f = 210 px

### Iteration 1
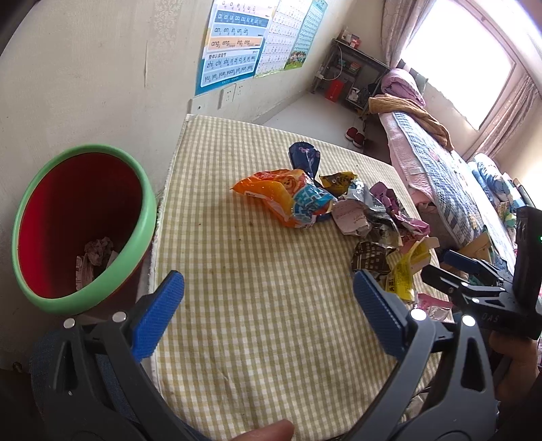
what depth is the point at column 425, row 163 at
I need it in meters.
Around 0.57m.
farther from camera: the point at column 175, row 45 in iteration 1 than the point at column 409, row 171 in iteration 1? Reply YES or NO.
NO.
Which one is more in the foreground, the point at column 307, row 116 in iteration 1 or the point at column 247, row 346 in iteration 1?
The point at column 247, row 346 in iteration 1.

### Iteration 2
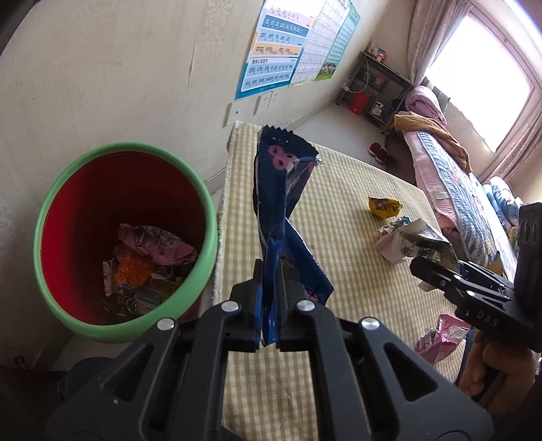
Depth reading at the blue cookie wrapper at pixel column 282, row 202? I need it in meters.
Around 0.09m.
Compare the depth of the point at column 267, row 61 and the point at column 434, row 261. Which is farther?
The point at column 267, row 61.
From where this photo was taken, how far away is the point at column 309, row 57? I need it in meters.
Around 0.78m.

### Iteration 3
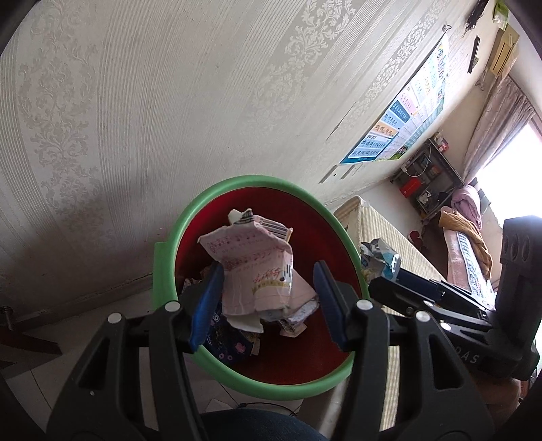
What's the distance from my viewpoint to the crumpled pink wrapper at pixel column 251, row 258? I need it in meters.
Around 0.11m.
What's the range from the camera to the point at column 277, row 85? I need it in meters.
Around 0.23m.
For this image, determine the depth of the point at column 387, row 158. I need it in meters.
Around 1.11m.
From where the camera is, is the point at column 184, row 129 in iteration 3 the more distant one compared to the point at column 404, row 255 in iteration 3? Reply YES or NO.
NO.
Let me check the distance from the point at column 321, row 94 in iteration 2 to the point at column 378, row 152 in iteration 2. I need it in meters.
Around 0.66m.
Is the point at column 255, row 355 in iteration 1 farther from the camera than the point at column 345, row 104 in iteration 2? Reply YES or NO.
NO.
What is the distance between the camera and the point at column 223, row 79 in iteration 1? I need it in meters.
Around 0.63m.
